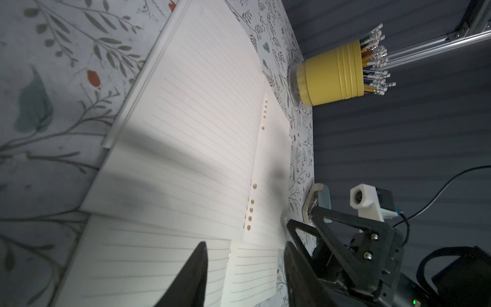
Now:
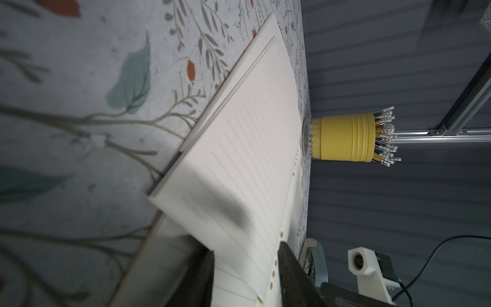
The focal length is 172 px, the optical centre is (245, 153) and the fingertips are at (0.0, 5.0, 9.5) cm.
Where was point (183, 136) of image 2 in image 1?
[104, 133]
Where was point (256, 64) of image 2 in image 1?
[171, 38]
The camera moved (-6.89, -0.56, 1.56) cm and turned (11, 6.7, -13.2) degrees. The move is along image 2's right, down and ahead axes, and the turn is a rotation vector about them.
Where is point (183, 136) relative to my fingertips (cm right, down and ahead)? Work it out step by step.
In image 1: (104, 133)
Lens distortion: small
Corrected for the turn = (104, 133) rotated by (-11, -6.7, 13.2) degrees = (76, 129)
Shift in x = 76 - 183 = -107 px
Pixels from centre = 76 - 245 = -169 px
Depth = (focal length · move right - pixels from centre · move ahead) / shift = (172 · (-6.89) - (-169) · 1.56) / (-107) = (-1185.08 - (-263.64)) / (-107) = -921.44 / (-107) = 8.6 cm
Right of the camera = (x - centre x) · depth / focal length = (183 - 245) · 8.6 / 172 = -3.1 cm
Down from the camera = (y - centre y) · depth / focal length = (136 - 153) · 8.6 / 172 = -0.8 cm
Offset = (right, down, depth) - fingertips = (-3.1, -0.8, 8.6) - (0.0, 5.0, 9.5) = (-3.1, -5.8, -0.9) cm
Between the fingers? no
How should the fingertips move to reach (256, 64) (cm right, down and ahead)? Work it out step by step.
In image 1: (171, 38)
Lens distortion: small
Corrected for the turn = (171, 38) rotated by (-11, -6.7, 13.2) degrees = (179, 62)
Shift in x = 179 - 256 = -77 px
Pixels from centre = 179 - 245 = -66 px
Depth = (focal length · move right - pixels from centre · move ahead) / shift = (172 · (-6.89) - (-66) · 1.56) / (-77) = (-1185.08 - (-102.96)) / (-77) = -1082.12 / (-77) = 14.1 cm
Right of the camera ≈ 0.9 cm
Down from the camera ≈ -6.9 cm
Offset = (right, down, depth) - fingertips = (0.9, -6.9, 14.1) - (0.0, 5.0, 9.5) = (0.9, -11.9, 4.6) cm
Between the fingers? no
